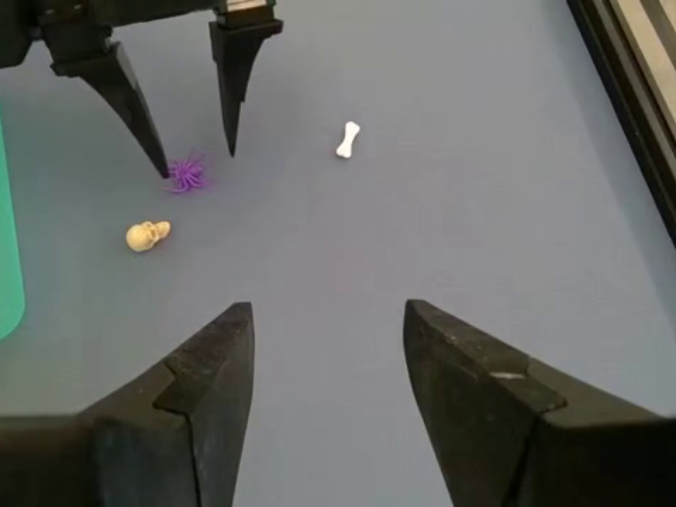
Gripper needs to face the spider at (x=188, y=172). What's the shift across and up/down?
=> Left by 6.8 centimeters / up by 0.4 centimeters.
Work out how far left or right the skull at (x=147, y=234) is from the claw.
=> Left by 8.6 centimeters.
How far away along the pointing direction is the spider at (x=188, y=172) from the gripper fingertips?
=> 18.4 centimeters.
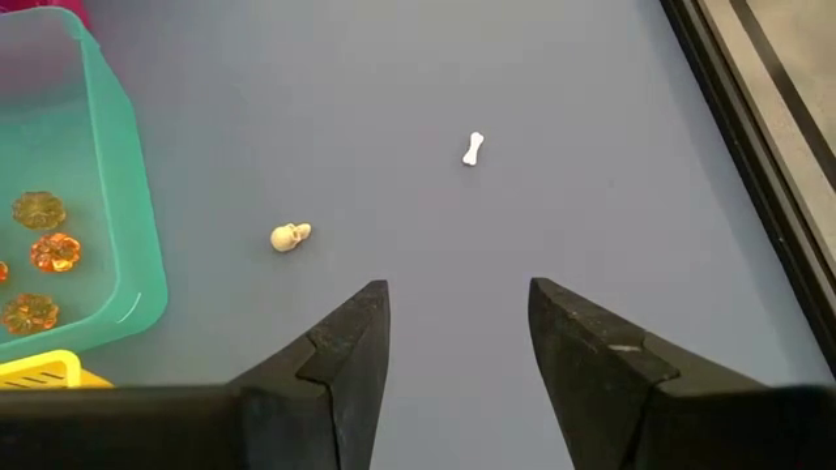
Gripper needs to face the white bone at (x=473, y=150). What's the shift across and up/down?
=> Right by 2.9 centimeters / up by 0.7 centimeters.
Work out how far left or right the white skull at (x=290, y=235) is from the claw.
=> Left by 8.7 centimeters.
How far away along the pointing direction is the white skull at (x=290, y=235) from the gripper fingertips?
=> 14.5 centimeters.
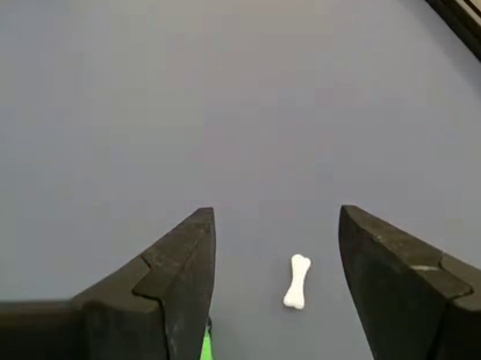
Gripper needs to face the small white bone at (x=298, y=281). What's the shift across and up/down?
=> Right by 1.7 centimeters / down by 5.6 centimeters.
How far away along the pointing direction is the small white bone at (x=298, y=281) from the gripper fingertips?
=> 5.1 centimeters.
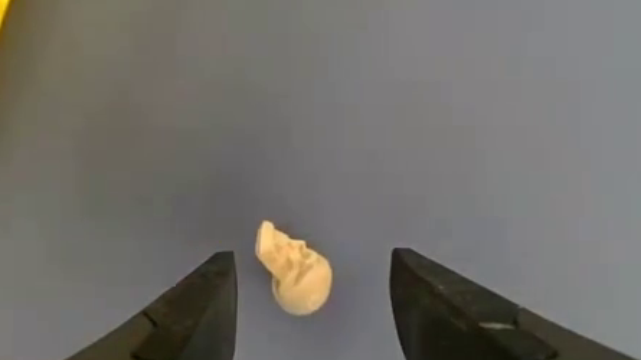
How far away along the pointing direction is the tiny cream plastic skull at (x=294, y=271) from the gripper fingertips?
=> 0.8 centimeters.
